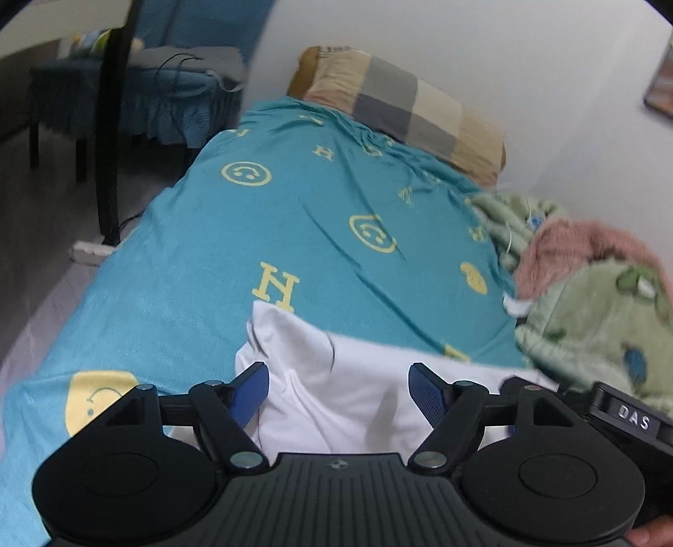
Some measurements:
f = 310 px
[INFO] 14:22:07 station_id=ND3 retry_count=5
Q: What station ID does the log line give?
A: ND3
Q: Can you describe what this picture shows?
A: A black gripper with blue pads is in front of a crumpled white cloth on a bed with a teal sheet printed with yellow smiley faces and letters, with a checked pillow at the far end and green and pink blankets to the right.
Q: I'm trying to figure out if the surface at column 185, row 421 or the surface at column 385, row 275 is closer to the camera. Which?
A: The surface at column 185, row 421.
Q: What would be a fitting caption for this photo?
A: A black gripper reaches towards a white cloth on a bed with a teal sheet.
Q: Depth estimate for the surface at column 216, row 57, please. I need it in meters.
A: Roughly 0.816 m.
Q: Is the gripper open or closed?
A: The gripper is open, with a wide gap between its two blue pads.
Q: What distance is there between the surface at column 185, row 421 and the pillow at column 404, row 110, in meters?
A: Roughly 0.988 m.
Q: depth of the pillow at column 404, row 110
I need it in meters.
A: Roughly 0.830 m.
